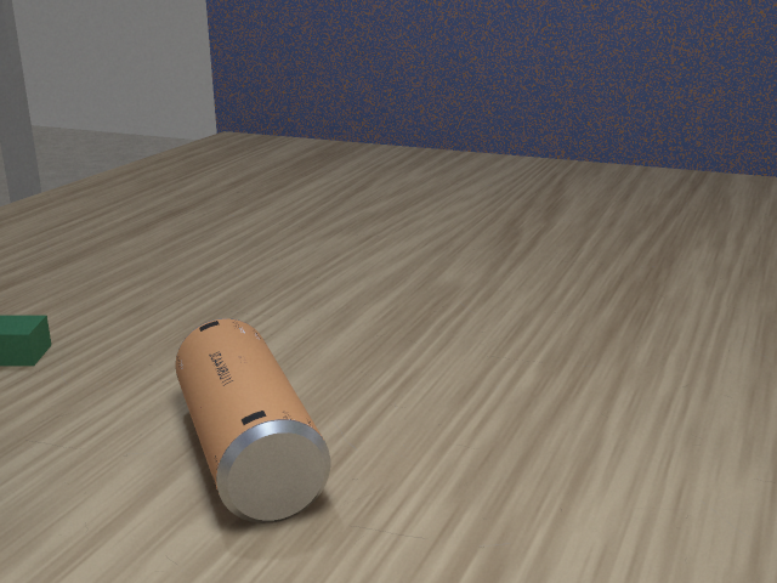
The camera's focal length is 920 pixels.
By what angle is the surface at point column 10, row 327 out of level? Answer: about 0°
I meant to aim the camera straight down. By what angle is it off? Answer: about 69°
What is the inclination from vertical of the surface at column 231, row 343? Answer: about 89°
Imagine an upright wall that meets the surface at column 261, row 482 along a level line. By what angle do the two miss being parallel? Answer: about 0°
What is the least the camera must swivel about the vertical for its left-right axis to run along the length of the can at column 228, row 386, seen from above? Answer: about 70°
